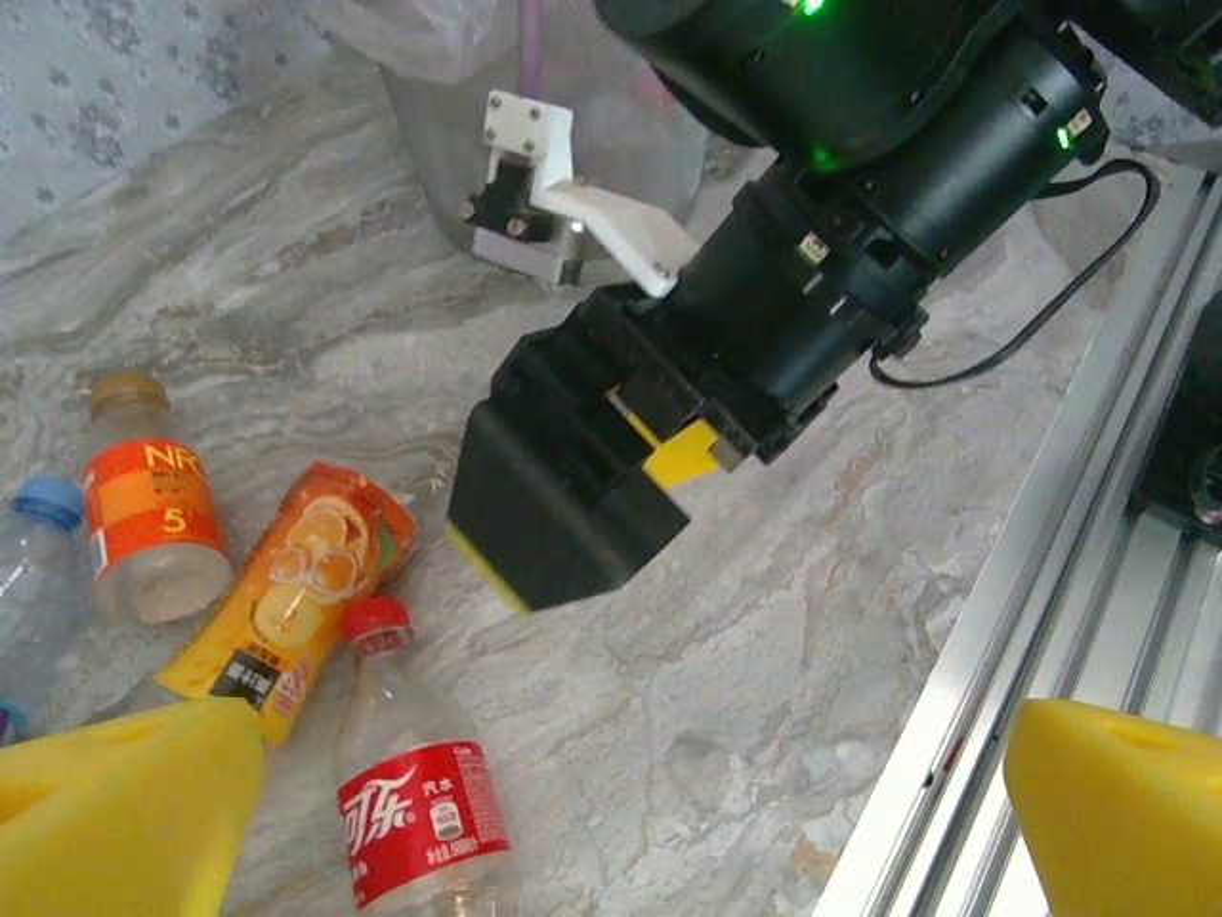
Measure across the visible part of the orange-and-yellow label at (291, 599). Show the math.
Real size ~ 5.2 cm
Opposite edges: (245, 569), (340, 632)
Apparent size = sqrt((340 - 245)**2 + (632 - 569)**2) = 114 px
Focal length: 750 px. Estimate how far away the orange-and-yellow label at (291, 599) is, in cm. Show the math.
Depth = focal length * real size / apparent size = 750 * 5.2 / 114 = 34.2 cm
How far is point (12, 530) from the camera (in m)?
0.378
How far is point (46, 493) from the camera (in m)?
0.385
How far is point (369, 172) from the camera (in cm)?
59.9
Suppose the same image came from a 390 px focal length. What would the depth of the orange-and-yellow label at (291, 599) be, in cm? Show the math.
Depth = focal length * real size / apparent size = 390 * 5.2 / 114 = 17.8 cm
